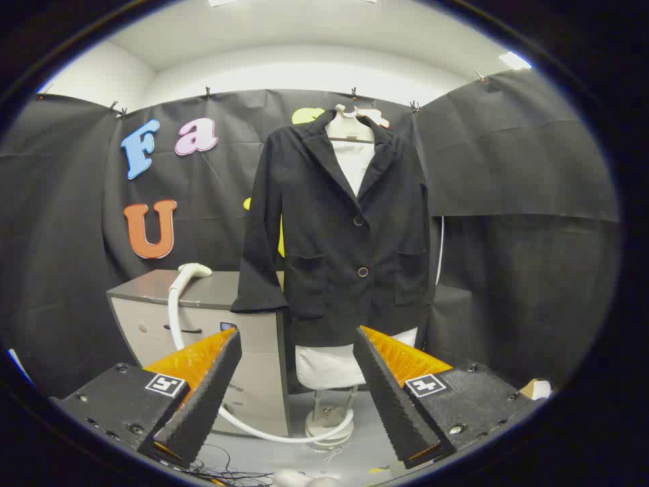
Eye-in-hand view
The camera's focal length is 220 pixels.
Please tell me the depth of the spot at pixel 339,256 as seen from the camera. (Unit: m) Number only.
0.461
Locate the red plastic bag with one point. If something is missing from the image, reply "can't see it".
can't see it
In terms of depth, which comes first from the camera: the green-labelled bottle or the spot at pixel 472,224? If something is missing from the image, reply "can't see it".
can't see it
Where in the image do you see a grey cabinet, and how far from the camera (in m)? If something is missing from the image, reply "can't see it".
160,287, 0.471 metres
Give the pixel coordinates of the black jacket. If something is missing from the image, reply "can't see it".
346,230
